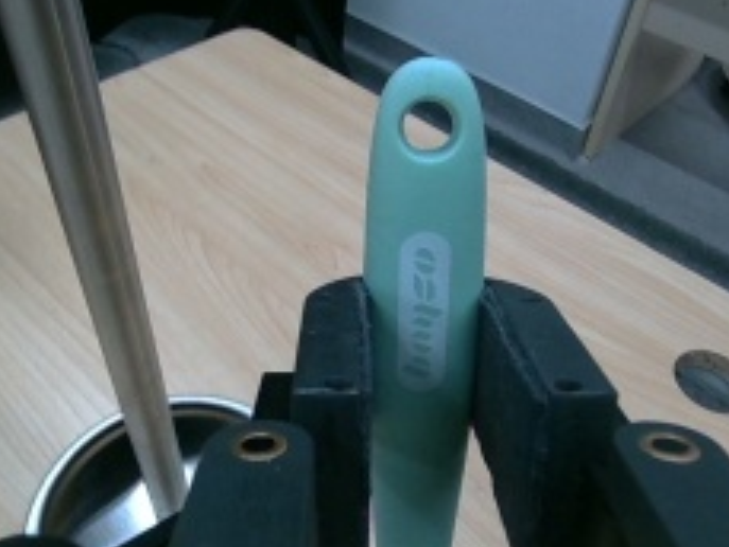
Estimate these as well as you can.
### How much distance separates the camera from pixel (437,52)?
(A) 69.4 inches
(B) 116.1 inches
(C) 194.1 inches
(A)

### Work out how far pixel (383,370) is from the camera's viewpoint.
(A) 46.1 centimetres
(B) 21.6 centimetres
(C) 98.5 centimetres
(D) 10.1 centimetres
(D)

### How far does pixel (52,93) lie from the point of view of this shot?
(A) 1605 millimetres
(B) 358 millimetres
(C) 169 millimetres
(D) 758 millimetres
(C)

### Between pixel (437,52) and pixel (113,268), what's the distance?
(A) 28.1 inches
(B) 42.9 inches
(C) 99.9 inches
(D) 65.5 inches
(D)

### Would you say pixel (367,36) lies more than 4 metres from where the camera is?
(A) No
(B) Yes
(A)

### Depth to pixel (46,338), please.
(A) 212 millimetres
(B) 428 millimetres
(B)

